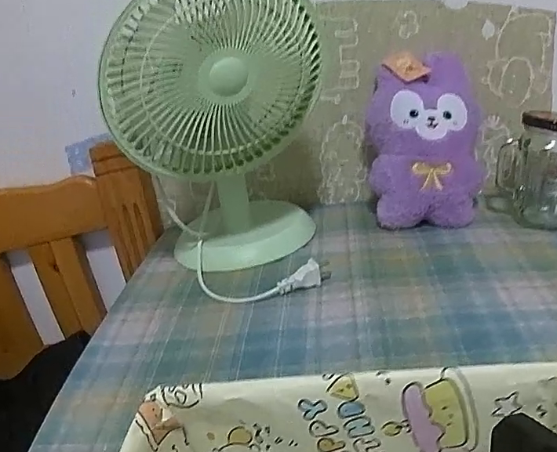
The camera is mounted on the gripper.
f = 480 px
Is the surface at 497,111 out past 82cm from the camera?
Nope
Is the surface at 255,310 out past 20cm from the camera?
Yep
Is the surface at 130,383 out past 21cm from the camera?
Yep
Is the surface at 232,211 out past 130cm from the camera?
Nope
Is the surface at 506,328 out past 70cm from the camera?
Nope
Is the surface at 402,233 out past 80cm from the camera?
Nope
